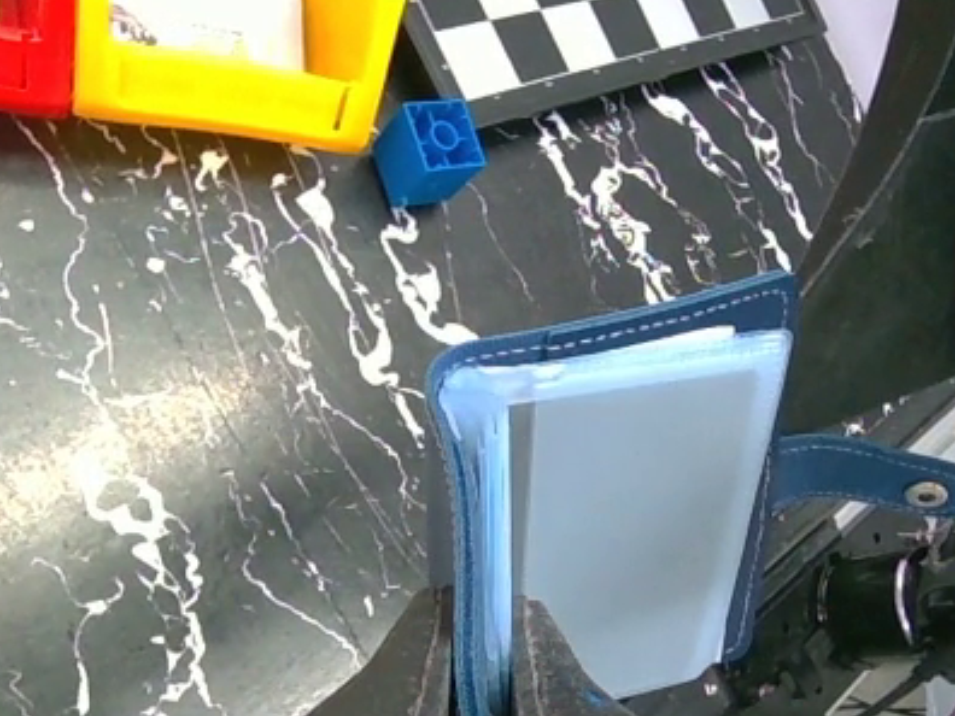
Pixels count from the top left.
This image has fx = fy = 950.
Q1. Is the small blue block located at (425, 150) under 100 millimetres across? Reply YES or NO.
A1. YES.

Q2. Does the yellow bin located at (324, 107) have to move left or right to be centred horizontally in the picture?
A2. Right.

